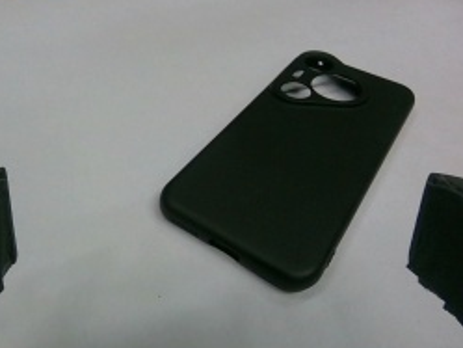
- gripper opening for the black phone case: 76 millimeters
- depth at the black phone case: 188 millimeters
